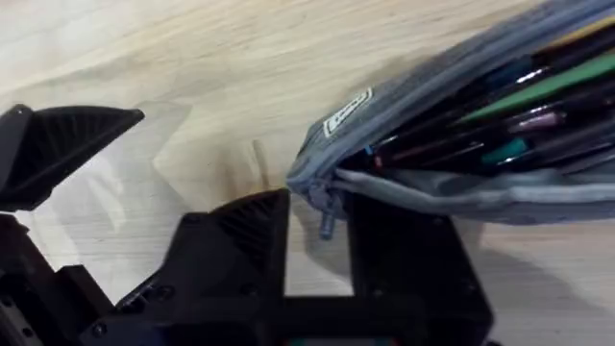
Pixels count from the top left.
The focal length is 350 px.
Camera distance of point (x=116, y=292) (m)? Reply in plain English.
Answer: The depth is 0.348m.
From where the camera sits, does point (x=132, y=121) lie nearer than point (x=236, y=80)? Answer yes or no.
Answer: yes
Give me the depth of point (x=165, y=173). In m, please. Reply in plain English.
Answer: Its depth is about 0.311m.
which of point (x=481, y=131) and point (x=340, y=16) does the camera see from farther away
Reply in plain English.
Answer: Point (x=340, y=16) is deeper.
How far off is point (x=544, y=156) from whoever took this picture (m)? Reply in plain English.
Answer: It's roughly 0.184m from the lens.
